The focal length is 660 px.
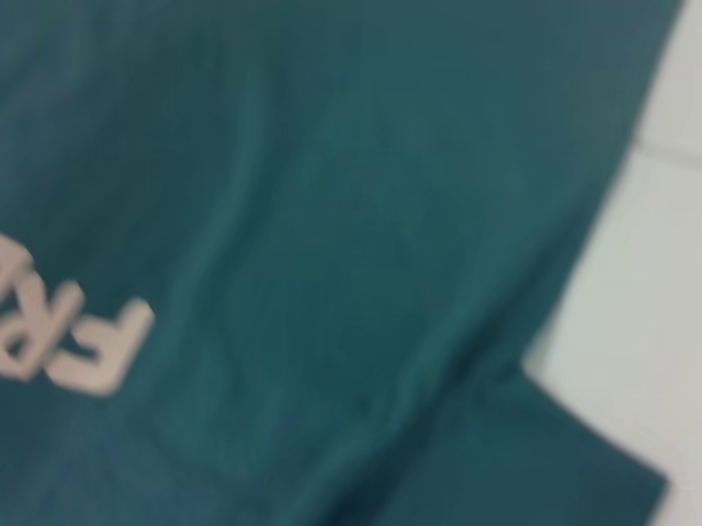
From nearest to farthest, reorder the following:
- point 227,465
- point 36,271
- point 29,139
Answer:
point 227,465 < point 36,271 < point 29,139

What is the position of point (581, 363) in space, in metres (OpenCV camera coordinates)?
(0.101, 0.044, 0.302)

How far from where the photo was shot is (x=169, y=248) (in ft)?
1.128

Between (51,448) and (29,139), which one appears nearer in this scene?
(51,448)

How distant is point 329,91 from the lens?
1.298 ft

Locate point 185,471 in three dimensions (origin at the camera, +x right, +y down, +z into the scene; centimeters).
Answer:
(-7.3, 8.8, 28.5)

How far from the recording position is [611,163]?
35.9 centimetres

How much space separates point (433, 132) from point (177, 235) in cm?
15.2

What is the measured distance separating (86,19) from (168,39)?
2.44 inches

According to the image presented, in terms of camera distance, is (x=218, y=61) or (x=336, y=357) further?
(x=218, y=61)

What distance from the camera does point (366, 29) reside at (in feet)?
1.383

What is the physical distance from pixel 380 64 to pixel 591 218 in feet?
0.521

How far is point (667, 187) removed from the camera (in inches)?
13.77

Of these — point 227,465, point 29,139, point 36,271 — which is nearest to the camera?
point 227,465

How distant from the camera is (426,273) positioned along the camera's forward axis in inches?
12.92

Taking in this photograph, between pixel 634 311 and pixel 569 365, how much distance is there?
0.043m

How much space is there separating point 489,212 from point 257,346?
0.449 feet

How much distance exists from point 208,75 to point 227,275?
14.5 centimetres

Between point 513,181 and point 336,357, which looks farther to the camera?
point 513,181

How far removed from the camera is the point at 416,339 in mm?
310

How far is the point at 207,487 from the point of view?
0.921 feet

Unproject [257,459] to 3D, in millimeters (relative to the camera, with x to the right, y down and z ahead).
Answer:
(-43, 83, 285)

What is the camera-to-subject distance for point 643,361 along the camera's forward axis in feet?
0.991
